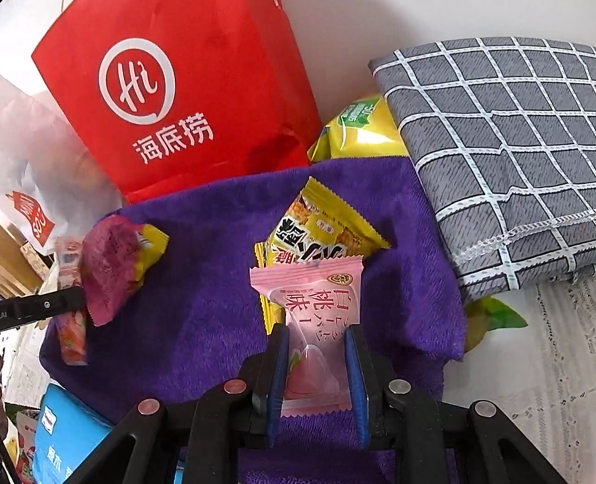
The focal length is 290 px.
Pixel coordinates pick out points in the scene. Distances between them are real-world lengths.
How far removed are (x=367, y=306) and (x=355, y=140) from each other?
13.2cm

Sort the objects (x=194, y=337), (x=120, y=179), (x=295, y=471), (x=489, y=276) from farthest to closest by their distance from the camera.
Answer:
1. (x=120, y=179)
2. (x=194, y=337)
3. (x=489, y=276)
4. (x=295, y=471)

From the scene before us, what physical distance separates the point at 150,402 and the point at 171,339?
0.136 meters

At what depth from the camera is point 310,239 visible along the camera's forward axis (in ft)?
0.488

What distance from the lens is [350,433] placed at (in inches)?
4.40

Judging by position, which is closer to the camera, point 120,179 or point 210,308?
point 210,308

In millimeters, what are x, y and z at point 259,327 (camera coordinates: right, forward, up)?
(-25, 173, -54)

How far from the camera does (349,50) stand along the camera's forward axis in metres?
0.245

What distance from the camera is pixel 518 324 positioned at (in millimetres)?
118

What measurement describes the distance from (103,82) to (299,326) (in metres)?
0.255

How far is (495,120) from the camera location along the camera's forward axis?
0.541 ft

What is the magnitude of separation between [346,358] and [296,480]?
5.6 cm

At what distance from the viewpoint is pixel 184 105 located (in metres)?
0.198

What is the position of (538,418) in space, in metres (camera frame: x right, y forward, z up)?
(0.119, 0.082, -0.086)

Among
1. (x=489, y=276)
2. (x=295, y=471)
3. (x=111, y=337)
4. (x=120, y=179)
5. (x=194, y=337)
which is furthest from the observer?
(x=120, y=179)

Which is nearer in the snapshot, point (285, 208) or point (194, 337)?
point (194, 337)

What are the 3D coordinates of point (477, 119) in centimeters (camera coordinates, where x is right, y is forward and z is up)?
(13.2, 16.9, 9.5)

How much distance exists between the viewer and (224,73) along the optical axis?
17.7cm

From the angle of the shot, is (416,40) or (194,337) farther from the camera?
(416,40)

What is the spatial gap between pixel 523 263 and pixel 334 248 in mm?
105

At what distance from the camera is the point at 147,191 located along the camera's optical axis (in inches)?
11.04

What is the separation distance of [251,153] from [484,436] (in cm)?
23.6

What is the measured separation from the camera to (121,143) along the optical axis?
0.760 feet
